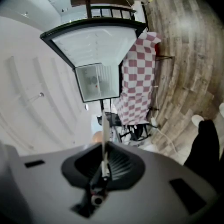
Input: Of point (134, 136) and point (80, 130), which sits deeper in the scene?
1: point (80, 130)
2: point (134, 136)
Output: 1
Input: Pick the farther one: point (76, 122) or point (97, 93).
1: point (97, 93)
2: point (76, 122)
Output: 2
Input: What distance is point (54, 63) from the camera at?
1: 1.04 meters
2: 2.22 meters
Output: 2
Input: Estimate the camera's range to point (65, 126).
1: 1.72 meters
2: 3.23 meters
Output: 2
Input: For this image, determine the depth of point (62, 85).
1: 1.51 meters
2: 3.11 meters
Output: 2
